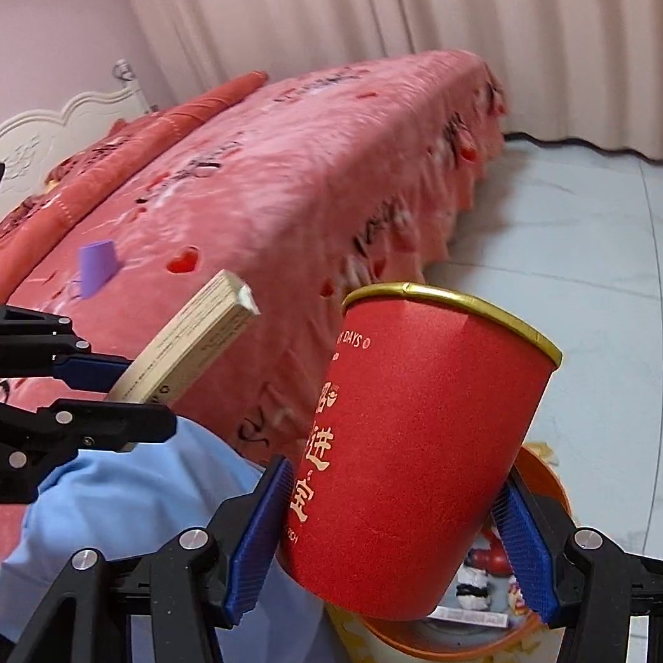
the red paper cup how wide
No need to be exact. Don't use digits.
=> Five centimetres.
